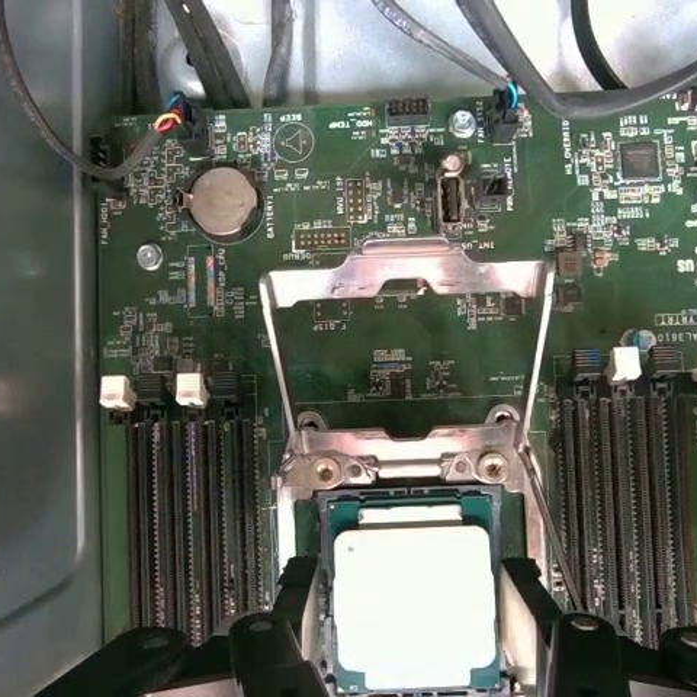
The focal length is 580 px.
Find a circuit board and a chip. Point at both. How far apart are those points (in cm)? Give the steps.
Circuit board: at (635, 202), depth ≈ 16.8 cm
Chip: at (642, 153), depth ≈ 16.8 cm
Gap in the image plane ≈ 1.5 cm
Depth gap = 16.8 − 16.8 = 0.0 cm
Distance = √(gap in the image plane² + depth gap²) = √(1.5² + 0.0²) = 1.5 cm
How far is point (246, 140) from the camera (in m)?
0.17
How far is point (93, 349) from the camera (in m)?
0.17
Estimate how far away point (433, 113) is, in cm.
17.1
